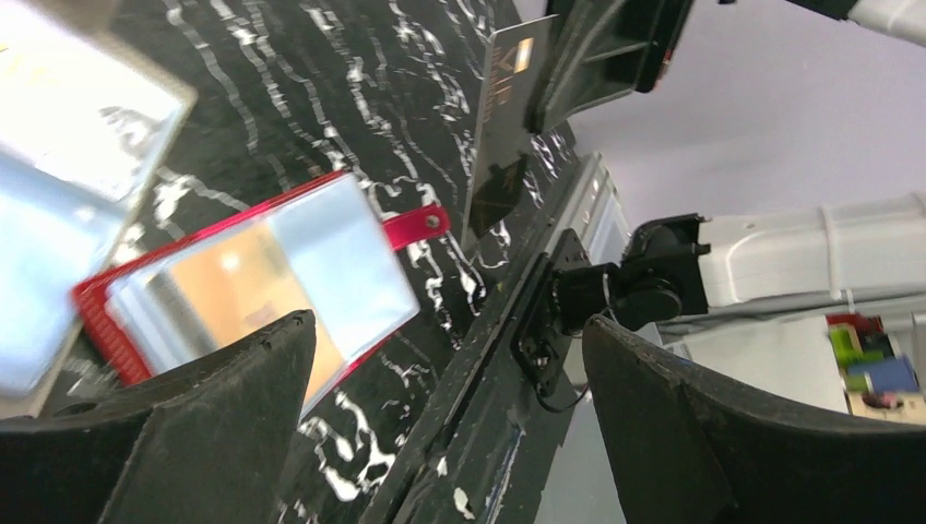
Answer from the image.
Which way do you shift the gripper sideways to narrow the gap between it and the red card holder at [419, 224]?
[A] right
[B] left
B

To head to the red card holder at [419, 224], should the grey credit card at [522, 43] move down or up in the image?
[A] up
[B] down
B

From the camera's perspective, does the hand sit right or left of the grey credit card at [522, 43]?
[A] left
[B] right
A

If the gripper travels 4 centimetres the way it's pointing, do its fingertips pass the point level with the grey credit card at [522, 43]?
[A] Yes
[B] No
B

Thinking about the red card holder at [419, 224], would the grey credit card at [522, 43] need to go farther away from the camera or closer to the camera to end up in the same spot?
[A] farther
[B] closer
A

